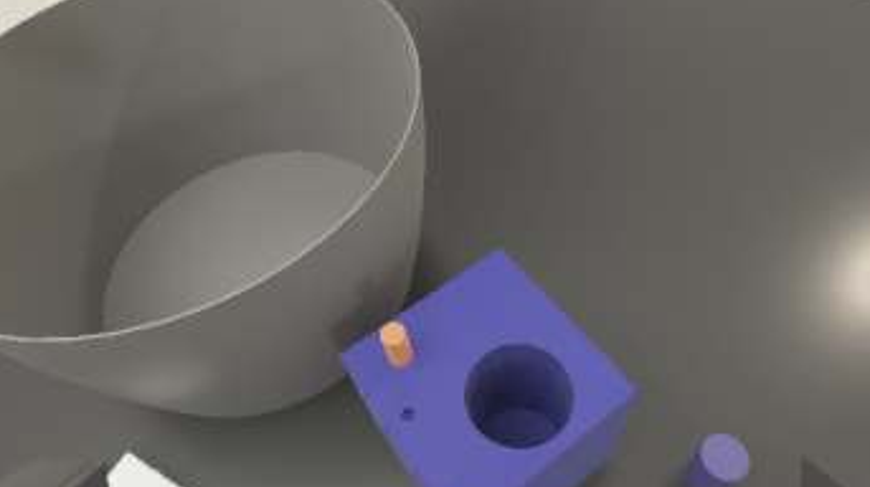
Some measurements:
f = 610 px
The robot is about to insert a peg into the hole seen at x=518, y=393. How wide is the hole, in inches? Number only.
1.4
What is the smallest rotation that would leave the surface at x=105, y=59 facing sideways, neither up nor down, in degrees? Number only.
6
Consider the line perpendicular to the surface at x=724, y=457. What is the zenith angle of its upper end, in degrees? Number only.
0
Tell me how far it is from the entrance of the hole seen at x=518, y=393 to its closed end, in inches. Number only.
2.5
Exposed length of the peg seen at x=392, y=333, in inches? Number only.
0.7
